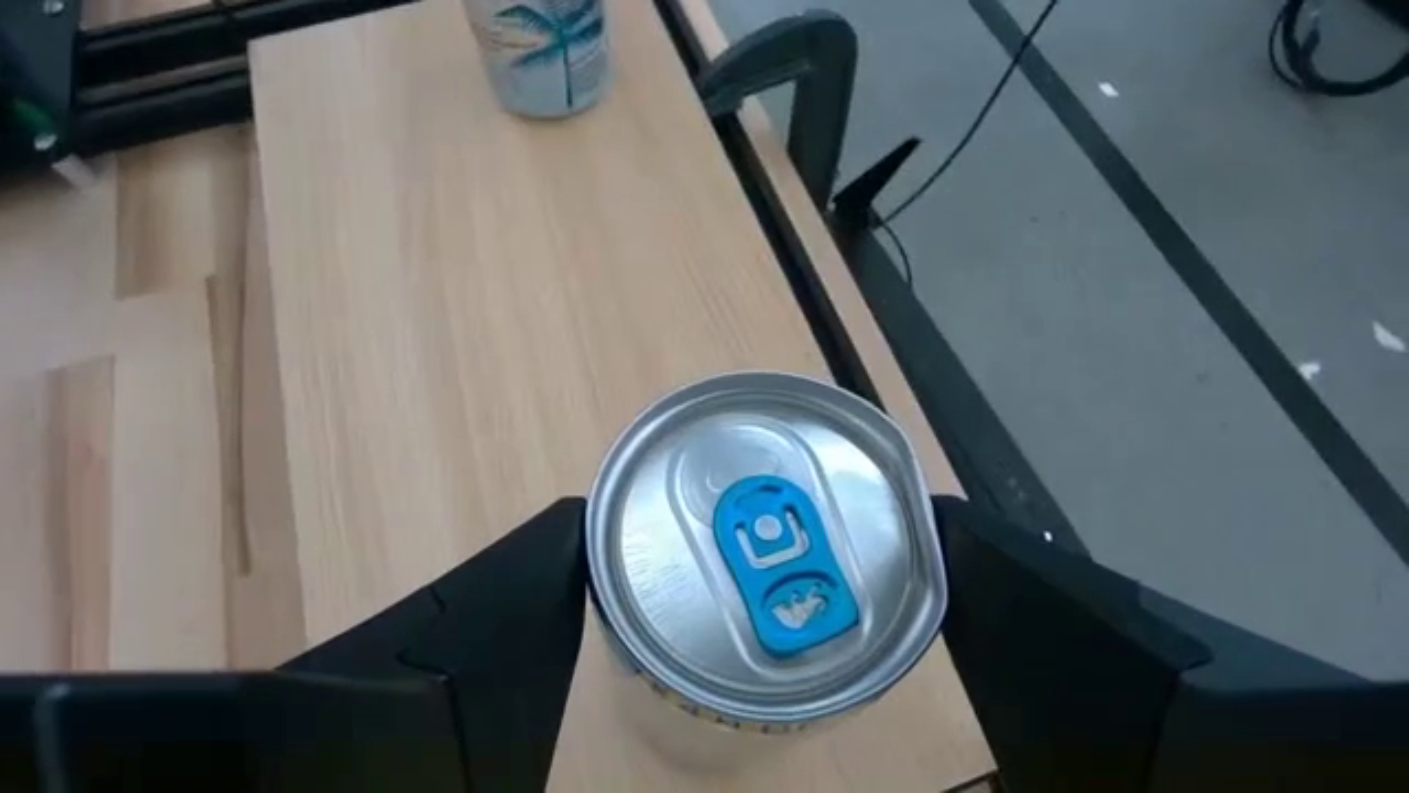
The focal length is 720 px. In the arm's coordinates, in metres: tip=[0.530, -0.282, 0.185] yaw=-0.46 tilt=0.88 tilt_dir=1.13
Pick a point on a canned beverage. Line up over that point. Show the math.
Canned beverage: pixel (765, 560)
Spot straight below the gripper: (772, 523)
Offset right in the image ≈ -0.001 m
Offset up in the image ≈ -0.008 m
Image right, in the arm's axes = (cos(yaw), sin(yaw)) = (cos(-0.46), sin(-0.46)) = (0.896, -0.444)
Image up, in the arm's axes = (-sin(yaw), cos(yaw)) = (0.444, 0.896)
Move = offset right · image right + offset up · image up = -0.001 · (0.896, -0.444) + (-0.008) · (0.444, 0.896) = (-0.004, -0.007) m
Goal = tip + move = (0.530, -0.282) + (-0.004, -0.007) = (0.526, -0.289) m
Distance to move = √((-0.004)² + (-0.007)²) = 0.008 m
Lined up already (within 0.02 m)? 0.008 < 0.02, so yes
